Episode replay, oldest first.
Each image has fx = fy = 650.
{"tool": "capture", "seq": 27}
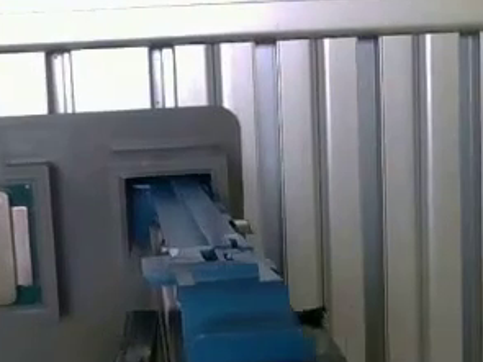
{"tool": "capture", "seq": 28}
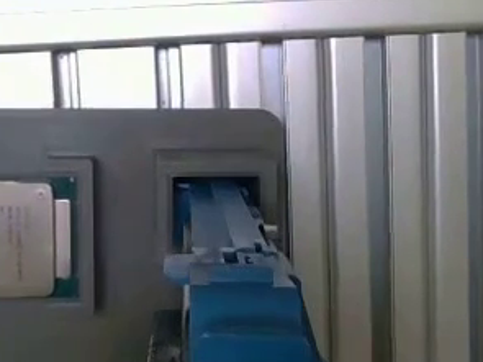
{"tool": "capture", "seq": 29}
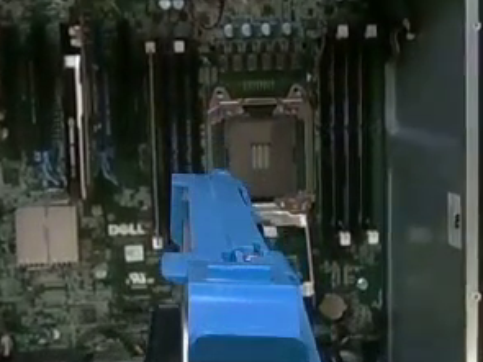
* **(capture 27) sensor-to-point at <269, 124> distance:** 256 mm
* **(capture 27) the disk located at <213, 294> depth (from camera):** 123 mm
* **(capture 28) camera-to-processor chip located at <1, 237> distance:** 226 mm
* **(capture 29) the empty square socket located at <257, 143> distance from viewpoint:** 483 mm
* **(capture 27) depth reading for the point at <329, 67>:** 257 mm
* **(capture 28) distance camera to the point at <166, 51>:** 249 mm
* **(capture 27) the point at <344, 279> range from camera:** 266 mm
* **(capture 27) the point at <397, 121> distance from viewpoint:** 263 mm
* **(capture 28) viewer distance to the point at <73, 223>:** 232 mm
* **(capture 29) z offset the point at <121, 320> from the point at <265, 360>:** 382 mm
